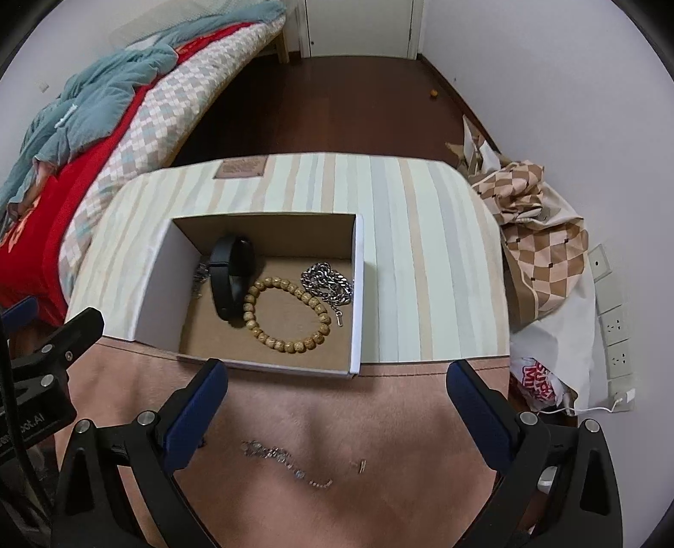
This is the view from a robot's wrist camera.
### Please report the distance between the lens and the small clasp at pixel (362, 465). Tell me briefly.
The depth of the small clasp at pixel (362, 465) is 179 mm.

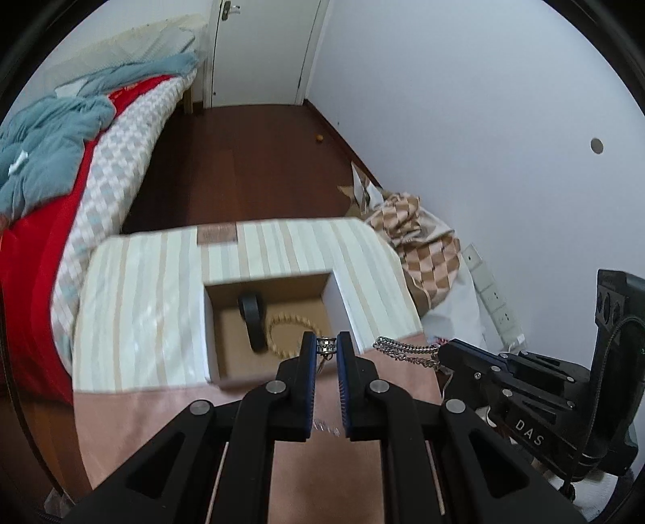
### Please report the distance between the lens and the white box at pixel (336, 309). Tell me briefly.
The depth of the white box at pixel (336, 309) is 336 mm.

